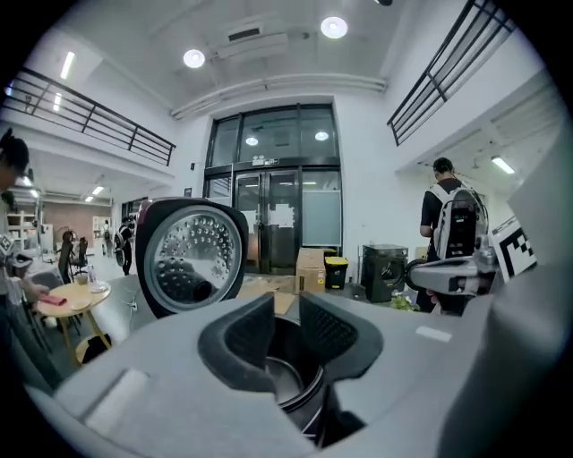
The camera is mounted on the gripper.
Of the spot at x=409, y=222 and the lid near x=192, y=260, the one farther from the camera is the spot at x=409, y=222.
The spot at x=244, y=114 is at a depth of 3.21 m.
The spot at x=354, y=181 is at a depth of 2.48 m.
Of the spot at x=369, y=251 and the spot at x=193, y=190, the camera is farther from the spot at x=193, y=190.
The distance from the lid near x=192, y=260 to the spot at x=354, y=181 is 2.94 m.
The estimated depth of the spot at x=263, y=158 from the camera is 2.97 m.
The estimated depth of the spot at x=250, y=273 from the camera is 3.06 m.
